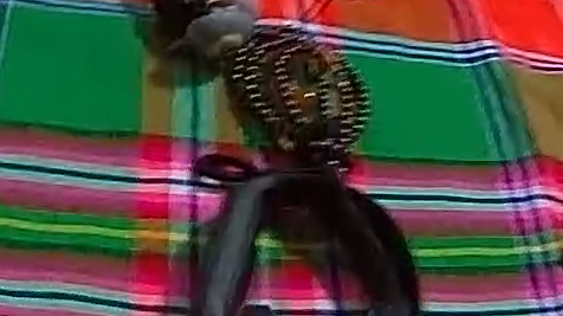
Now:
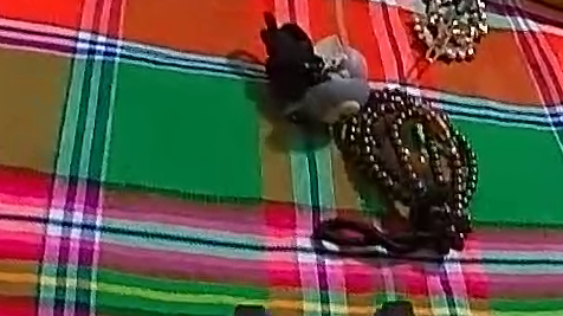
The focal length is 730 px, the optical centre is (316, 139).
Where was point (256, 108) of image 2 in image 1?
[142, 45]
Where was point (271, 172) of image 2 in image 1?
[152, 107]
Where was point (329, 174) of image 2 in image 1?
[212, 109]
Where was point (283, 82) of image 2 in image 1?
[170, 19]
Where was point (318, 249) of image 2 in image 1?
[194, 182]
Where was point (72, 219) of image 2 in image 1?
out of view
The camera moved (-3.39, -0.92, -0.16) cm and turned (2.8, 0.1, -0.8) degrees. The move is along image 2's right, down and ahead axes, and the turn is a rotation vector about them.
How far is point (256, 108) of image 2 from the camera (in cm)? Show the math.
Same point in image 1: (142, 45)
Lens distortion: small
Corrected for the turn = (142, 45) rotated by (-2.8, -0.1, 0.8) degrees = (143, 79)
Parallax in x = 143 - 256 = -113 px
Pixels from centre = 143 - 316 = -173 px
Depth = (focal length × move right - pixels from centre × move ahead) / parallax = (730 × (-3.39) - (-173) × (-0.16)) / (-113) = (-2474.7 - 27.68) / (-113) = -2502.38 / (-113) = 22.1 cm
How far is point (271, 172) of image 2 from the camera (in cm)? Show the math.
Same point in image 1: (152, 107)
Lens distortion: small
Corrected for the turn = (152, 107) rotated by (-2.8, -0.1, 0.8) degrees = (151, 140)
Parallax in x = 151 - 271 = -120 px
Pixels from centre = 151 - 316 = -165 px
Depth = (focal length × move right - pixels from centre × move ahead) / parallax = (730 × (-3.39) - (-165) × (-0.16)) / (-120) = (-2474.7 - 26.4) / (-120) = -2501.1 / (-120) = 20.8 cm
